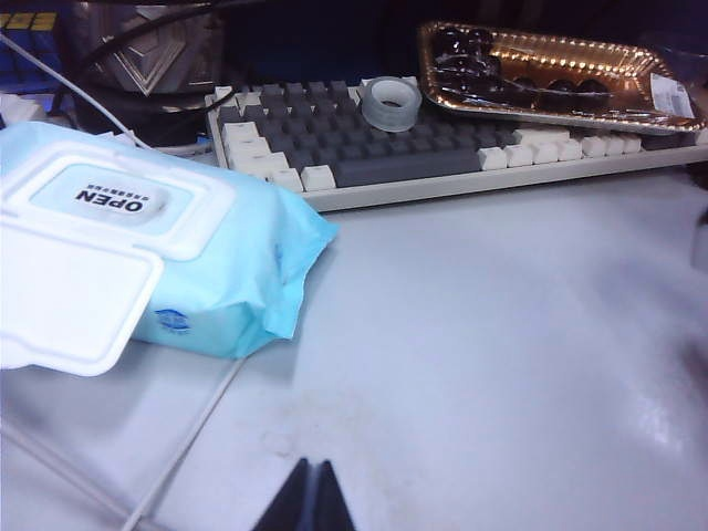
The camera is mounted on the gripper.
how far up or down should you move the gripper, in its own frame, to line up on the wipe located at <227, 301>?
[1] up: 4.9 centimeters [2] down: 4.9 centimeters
2
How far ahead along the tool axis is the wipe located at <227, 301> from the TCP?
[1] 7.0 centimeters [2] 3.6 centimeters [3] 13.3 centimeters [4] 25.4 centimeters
3
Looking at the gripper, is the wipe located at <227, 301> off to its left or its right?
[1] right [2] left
2
